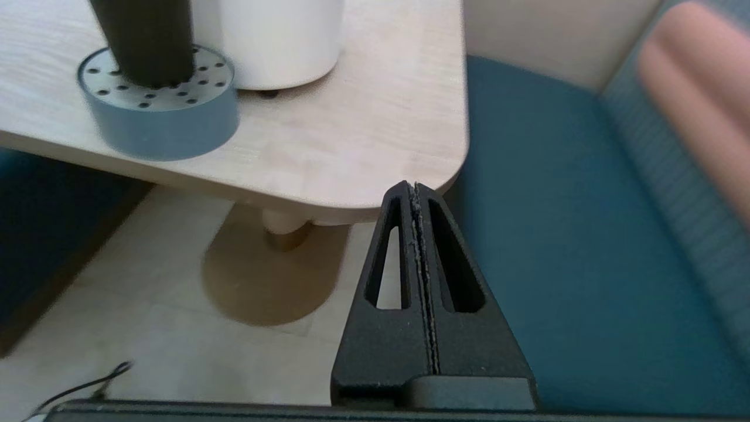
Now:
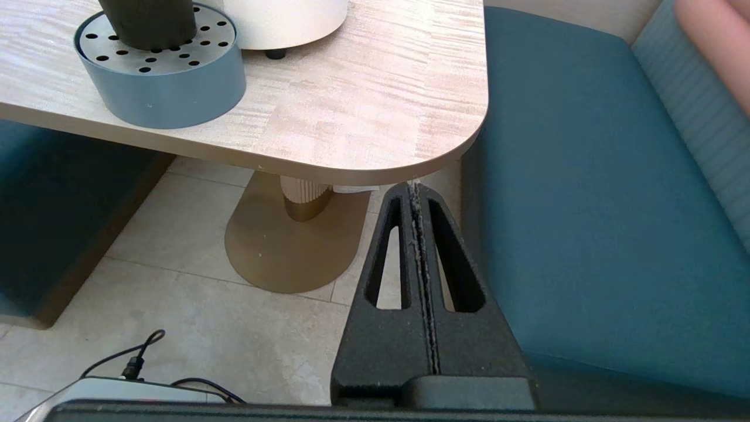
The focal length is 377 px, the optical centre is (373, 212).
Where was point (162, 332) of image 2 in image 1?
[128, 363]
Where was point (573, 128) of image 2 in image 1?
[546, 171]
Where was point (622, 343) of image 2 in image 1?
[593, 382]
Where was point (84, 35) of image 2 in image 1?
[87, 70]
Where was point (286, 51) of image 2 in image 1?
[278, 92]
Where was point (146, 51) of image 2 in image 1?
[145, 87]
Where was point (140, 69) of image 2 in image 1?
[140, 104]
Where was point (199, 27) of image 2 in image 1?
[197, 67]
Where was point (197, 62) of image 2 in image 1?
[194, 100]
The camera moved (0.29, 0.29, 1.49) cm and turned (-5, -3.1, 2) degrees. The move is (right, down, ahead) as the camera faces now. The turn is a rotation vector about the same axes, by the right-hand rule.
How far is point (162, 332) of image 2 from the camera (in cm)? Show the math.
Same point in image 1: (128, 363)
Lens distortion: small
With the camera's turn undone = (128, 363) rotated by (5, 3.1, -2) degrees = (167, 329)
Parallax in x = 167 - 162 = 5 px, too small to triangulate
Depth ≈ 90.6 cm
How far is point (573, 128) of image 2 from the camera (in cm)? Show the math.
Same point in image 1: (546, 171)
Lens distortion: small
With the camera's turn undone = (546, 171) rotated by (5, 3.1, -2) degrees = (572, 129)
Parallax in x = 572 - 573 = -1 px, too small to triangulate
Depth ≈ 86.2 cm
